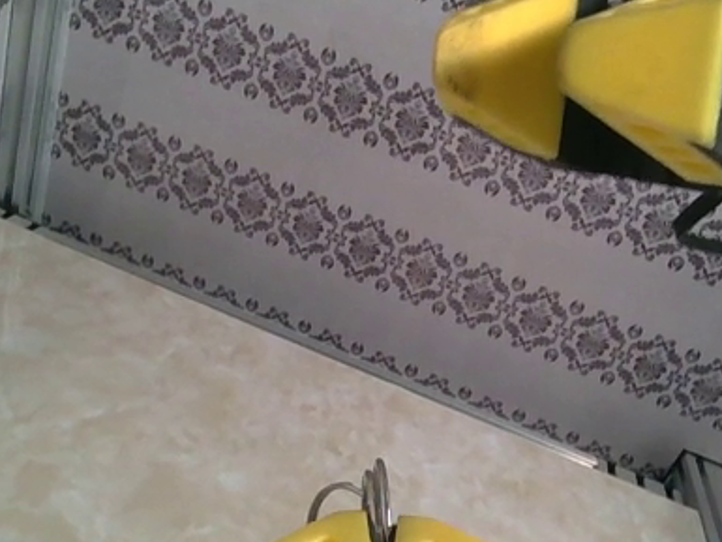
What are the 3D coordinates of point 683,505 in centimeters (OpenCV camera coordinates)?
(28.9, 21.0, 64.5)

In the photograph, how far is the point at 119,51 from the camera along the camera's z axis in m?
0.698

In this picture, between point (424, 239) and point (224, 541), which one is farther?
point (424, 239)

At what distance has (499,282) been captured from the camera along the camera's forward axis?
700mm

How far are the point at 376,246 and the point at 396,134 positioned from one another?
4.39 inches

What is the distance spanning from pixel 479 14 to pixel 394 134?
1.484 feet

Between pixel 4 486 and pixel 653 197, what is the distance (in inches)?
21.41

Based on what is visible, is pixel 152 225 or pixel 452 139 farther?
pixel 152 225

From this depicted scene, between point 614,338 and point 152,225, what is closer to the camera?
point 614,338

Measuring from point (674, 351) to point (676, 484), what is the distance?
135 mm

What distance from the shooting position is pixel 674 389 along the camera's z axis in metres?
0.701

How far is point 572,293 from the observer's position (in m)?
0.688

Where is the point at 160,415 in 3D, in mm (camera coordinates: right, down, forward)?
(-145, 105, 536)

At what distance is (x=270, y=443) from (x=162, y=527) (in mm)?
115

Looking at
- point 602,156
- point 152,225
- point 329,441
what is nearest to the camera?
point 602,156

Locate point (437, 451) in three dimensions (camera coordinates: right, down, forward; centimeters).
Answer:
(6.4, 14.8, 60.3)

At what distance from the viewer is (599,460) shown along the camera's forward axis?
718mm

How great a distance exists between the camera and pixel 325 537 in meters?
0.083

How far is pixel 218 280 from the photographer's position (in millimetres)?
769

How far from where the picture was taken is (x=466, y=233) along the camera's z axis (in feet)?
2.264

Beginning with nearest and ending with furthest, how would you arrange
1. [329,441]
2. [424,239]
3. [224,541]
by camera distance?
[224,541]
[329,441]
[424,239]

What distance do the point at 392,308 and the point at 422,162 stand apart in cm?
15.2

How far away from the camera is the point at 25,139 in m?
0.732
